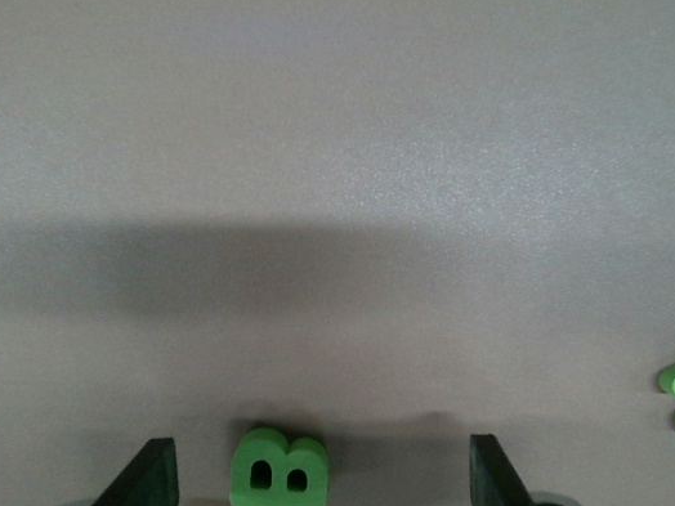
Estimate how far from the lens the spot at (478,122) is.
155 millimeters
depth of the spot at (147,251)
163 millimeters
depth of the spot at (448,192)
157 millimeters
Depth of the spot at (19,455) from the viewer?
170 millimeters
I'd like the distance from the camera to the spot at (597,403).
159 millimeters
